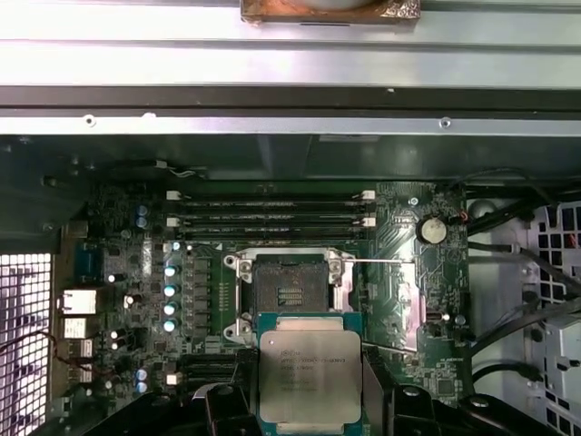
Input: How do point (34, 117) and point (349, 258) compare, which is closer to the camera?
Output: point (34, 117)
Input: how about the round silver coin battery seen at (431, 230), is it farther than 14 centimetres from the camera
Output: yes
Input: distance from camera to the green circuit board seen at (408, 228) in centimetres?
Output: Roughly 28.7 centimetres.
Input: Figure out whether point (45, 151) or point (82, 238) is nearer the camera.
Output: Point (45, 151) is in front.
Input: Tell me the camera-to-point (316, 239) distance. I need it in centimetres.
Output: Somewhere near 28.3 centimetres.
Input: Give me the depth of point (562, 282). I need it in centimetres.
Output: Maybe 26.6 centimetres.
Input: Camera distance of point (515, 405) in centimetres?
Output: 29.5 centimetres or so.
